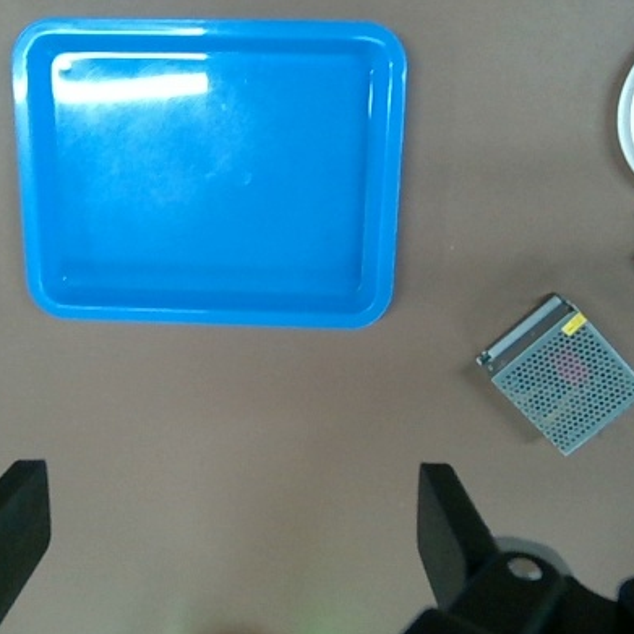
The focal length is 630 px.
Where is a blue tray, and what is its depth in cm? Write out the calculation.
Location: (211, 162)
Edges: (20, 171), (400, 175)
Span in pixels = √((400 − 20)² + (175 − 171)²) = 380 px
Real span ≈ 33.5 cm
Distance = focal length × real span ÷ span in pixels = 630 × 33.5 ÷ 380 = 55.5 cm
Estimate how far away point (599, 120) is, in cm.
55.6
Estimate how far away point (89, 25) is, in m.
0.523
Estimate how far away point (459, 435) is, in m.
0.629
